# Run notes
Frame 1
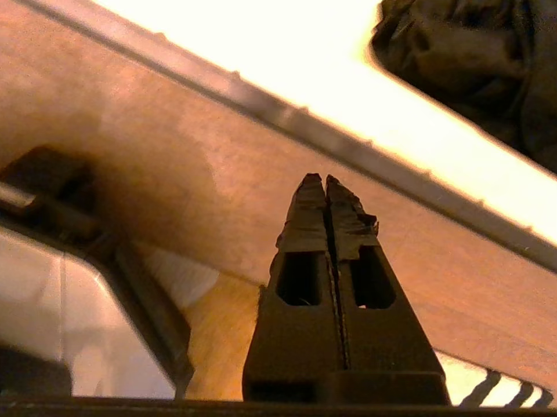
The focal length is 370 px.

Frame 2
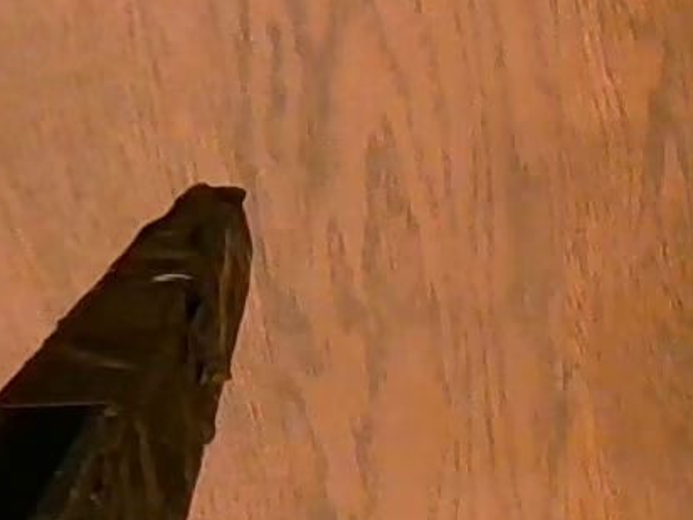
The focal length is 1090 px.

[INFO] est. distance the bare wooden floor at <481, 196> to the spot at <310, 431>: 13.6 centimetres.
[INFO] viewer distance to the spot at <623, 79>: 43.7 centimetres.
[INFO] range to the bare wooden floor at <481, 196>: 45.6 centimetres.
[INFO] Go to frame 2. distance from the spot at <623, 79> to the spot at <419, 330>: 14.1 centimetres.
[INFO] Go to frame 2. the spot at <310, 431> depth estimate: 50.2 centimetres.
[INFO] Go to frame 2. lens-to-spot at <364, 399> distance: 49.6 centimetres.
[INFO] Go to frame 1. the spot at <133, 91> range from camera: 49.5 centimetres.
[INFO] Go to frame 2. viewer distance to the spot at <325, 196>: 45.4 centimetres.
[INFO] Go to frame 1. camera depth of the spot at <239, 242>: 55.5 centimetres.
